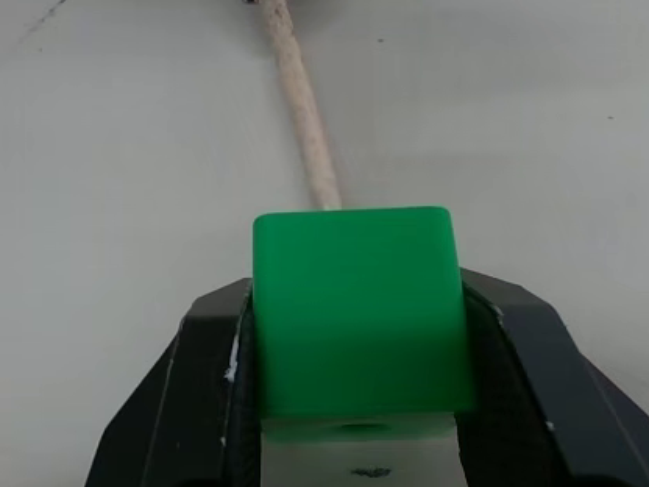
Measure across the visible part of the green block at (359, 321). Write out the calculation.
Actual size ≈ 2.7 cm
Edge pixels: (257, 328), (464, 315)
Size in the image = √((464 − 257)² + (328 − 315)²) = 207 px
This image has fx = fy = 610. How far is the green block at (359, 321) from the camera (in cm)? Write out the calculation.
Depth = focal length × actual size / size in the image = 610 × 2.7 / 207 = 8.0 cm
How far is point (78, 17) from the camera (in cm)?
12.8
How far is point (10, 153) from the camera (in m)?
0.12
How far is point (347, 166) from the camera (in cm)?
11.1
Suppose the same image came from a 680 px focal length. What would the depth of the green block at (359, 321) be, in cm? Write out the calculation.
Depth = focal length × actual size / size in the image = 680 × 2.7 / 207 = 8.9 cm
